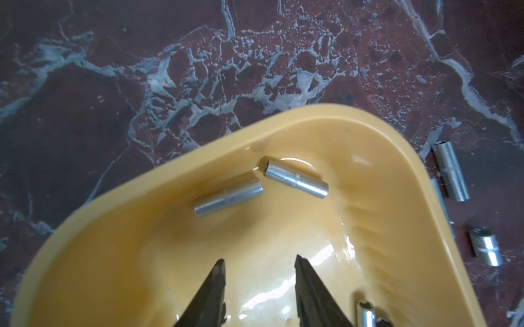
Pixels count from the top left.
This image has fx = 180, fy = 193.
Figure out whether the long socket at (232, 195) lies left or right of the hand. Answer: That's left.
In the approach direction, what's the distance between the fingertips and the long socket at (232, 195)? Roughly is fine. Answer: About 4 cm.
